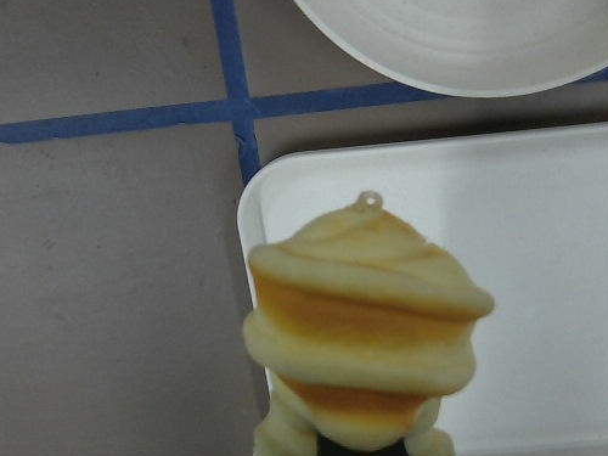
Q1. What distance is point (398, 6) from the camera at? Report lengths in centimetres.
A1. Roughly 24.4 centimetres

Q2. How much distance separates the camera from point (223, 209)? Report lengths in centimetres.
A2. Roughly 29.8 centimetres

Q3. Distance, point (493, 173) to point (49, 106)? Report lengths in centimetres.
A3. Roughly 22.0 centimetres

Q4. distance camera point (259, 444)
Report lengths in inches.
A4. Roughly 5.6 inches

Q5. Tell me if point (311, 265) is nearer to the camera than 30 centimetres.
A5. Yep

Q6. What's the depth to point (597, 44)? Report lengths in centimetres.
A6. Roughly 24.5 centimetres

